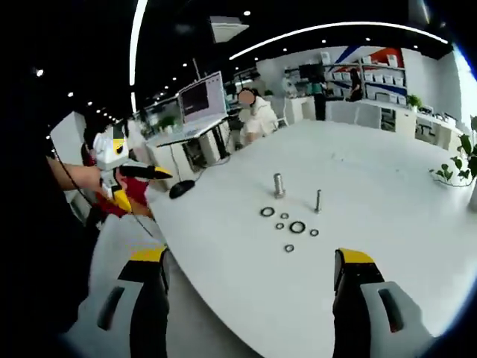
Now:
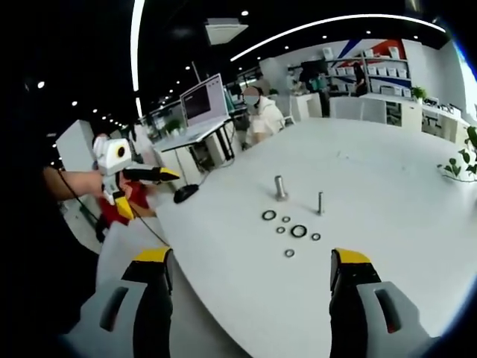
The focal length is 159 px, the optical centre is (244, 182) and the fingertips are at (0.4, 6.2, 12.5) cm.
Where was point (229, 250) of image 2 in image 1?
[228, 245]
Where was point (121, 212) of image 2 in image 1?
[120, 204]
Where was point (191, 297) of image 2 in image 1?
[190, 293]
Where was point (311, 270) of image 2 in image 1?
[311, 265]
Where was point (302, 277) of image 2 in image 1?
[303, 271]
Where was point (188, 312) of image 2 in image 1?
[186, 310]
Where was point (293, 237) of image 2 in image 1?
[292, 233]
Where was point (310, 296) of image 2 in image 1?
[311, 291]
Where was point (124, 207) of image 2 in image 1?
[123, 199]
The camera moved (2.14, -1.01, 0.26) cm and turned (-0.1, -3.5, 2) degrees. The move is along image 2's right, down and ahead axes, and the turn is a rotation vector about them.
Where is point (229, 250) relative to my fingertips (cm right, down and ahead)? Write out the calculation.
Same point in image 1: (228, 245)
Lens distortion: small
Without the rotation = (228, 245) rotated by (0.1, 3.5, -2) degrees = (240, 245)
Parallax in x = 240 − 229 = 11 px
Pixels from centre = 240 − 244 = -4 px
Depth = (focal length × move right − pixels from centre × move ahead) ÷ parallax = (159 × 2.14 − (-4) × 0.26) ÷ 11 = (340.26 − (-1.04)) ÷ 11 = 341.3 ÷ 11 = 31.0 cm
Right of the camera ≈ -3.0 cm
Down from the camera ≈ 14.2 cm
From the fingertips = (right, down, depth) − fingertips = (-3.0, 14.2, 31.0) − (0.4, 6.2, 12.5) = (-3.4, 8.0, 18.5) cm
Between the fingers? no
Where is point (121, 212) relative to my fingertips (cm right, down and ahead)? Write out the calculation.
Same point in image 1: (120, 204)
Lens distortion: too large to triangulate
Estimated depth ≈ 22.3 cm
Right of the camera ≈ -22.7 cm
Down from the camera ≈ 5.6 cm
From the fingertips = (right, down, depth) − fingertips = (-22.7, 5.6, 22.3) − (0.4, 6.2, 12.5) = (-23.1, -0.6, 9.8) cm
Between the fingers? no
